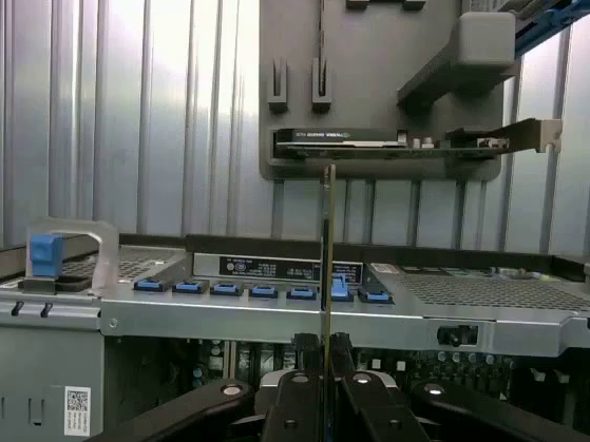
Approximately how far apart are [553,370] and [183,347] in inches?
11.87

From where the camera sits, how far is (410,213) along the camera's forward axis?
0.36 metres

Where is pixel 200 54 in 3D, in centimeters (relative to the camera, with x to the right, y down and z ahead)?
(-8.1, -14.2, 35.4)

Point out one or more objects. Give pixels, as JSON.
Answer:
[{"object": "ram", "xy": [327, 257]}]

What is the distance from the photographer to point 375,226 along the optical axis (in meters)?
0.36

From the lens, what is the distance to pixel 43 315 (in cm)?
20.3

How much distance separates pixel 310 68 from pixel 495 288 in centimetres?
22.3

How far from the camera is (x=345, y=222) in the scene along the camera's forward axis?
36.4cm

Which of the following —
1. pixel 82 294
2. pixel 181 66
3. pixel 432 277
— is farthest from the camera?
pixel 181 66

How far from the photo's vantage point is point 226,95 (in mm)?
355

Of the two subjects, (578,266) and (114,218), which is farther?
(114,218)

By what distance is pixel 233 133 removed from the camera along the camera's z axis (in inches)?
14.05

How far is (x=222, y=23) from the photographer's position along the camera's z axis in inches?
13.86

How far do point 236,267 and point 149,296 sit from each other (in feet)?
0.47

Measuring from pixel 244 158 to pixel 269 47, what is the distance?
94 millimetres

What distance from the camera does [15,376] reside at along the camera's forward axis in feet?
0.68

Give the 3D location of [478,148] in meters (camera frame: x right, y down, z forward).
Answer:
(0.125, -0.049, 0.279)

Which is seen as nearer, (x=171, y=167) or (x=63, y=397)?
(x=63, y=397)
